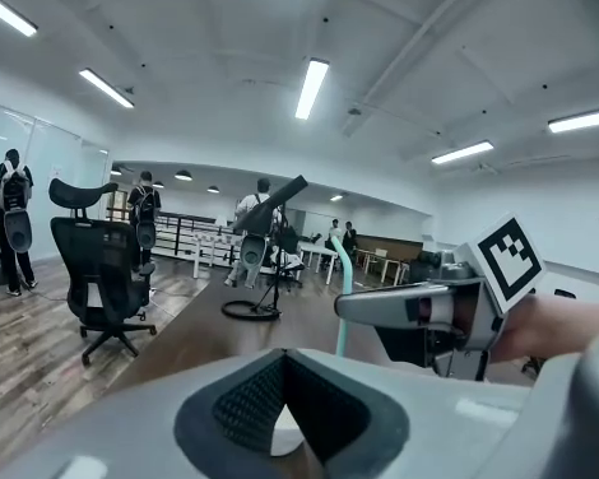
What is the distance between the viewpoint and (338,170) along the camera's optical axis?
3.883 meters

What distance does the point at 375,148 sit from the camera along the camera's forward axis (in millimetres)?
3964

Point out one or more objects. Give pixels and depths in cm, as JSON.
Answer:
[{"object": "straw", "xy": [347, 271], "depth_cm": 19.9}]

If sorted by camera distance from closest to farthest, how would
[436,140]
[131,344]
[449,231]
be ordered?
[131,344] < [436,140] < [449,231]

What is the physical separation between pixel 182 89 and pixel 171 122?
2.324ft

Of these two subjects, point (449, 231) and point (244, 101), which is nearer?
point (244, 101)

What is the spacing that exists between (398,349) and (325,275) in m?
4.684

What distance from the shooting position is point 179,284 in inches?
94.32

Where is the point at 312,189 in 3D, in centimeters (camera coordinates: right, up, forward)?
(34.5, 127.3, 482.6)

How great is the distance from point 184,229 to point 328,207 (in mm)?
3539

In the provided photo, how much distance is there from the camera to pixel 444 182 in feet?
13.529

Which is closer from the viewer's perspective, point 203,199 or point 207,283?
point 207,283

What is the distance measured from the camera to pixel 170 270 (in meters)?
2.904

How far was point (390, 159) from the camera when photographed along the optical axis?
405.7 cm

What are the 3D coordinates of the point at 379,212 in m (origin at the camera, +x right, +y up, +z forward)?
(2.206, 0.772, 5.200)

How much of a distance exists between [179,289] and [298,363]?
8.957 feet

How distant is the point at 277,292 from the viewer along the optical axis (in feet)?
2.139

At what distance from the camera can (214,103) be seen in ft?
10.616
